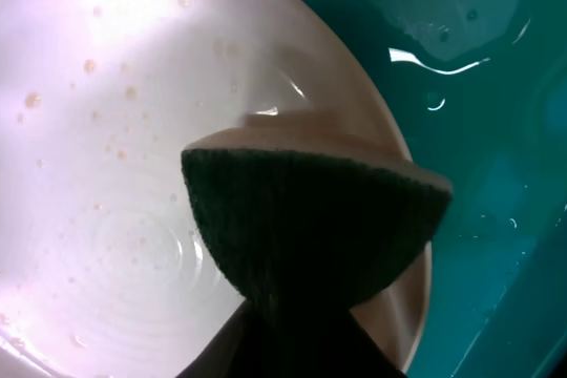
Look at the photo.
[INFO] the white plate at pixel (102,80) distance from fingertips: 9 cm
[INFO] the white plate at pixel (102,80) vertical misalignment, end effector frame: up: 6 cm
